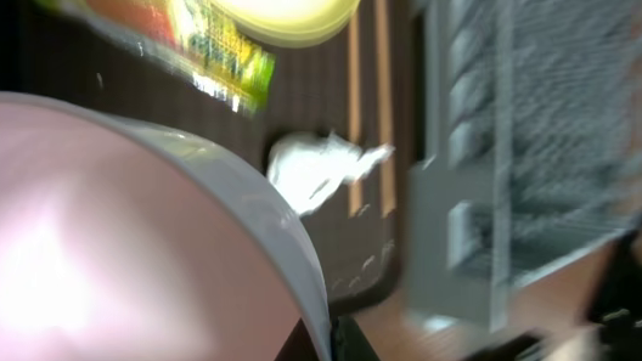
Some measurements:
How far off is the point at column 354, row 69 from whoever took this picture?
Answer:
About 34.8 centimeters
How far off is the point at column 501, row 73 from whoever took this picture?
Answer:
About 32.1 centimeters
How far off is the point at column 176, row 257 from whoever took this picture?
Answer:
About 12.3 centimeters
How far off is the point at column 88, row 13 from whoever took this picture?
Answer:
About 21.8 centimeters
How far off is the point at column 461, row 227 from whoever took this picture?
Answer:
About 35.5 centimeters
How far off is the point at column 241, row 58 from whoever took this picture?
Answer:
About 27.2 centimeters
